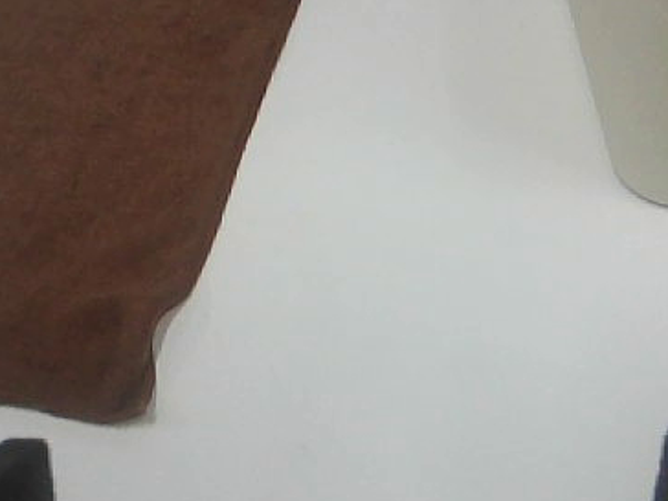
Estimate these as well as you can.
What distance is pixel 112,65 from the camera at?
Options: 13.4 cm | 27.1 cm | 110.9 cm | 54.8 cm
54.8 cm
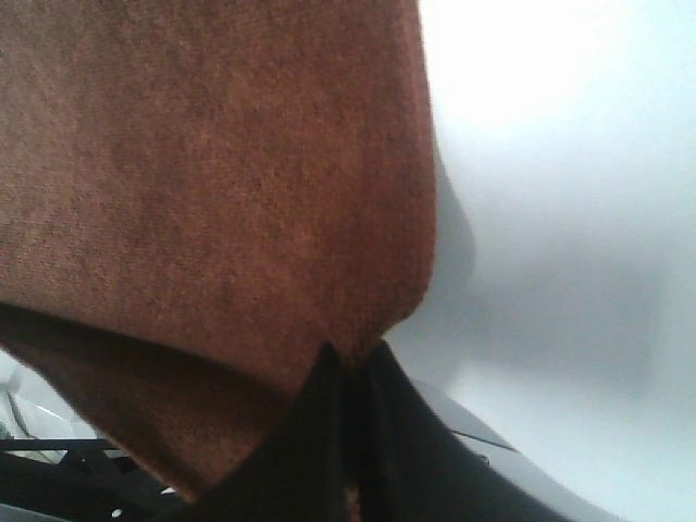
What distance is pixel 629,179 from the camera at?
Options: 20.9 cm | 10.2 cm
10.2 cm
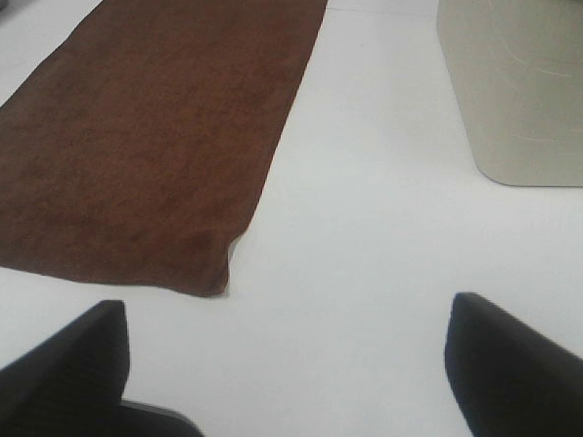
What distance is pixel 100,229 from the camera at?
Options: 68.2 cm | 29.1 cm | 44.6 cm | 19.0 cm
44.6 cm
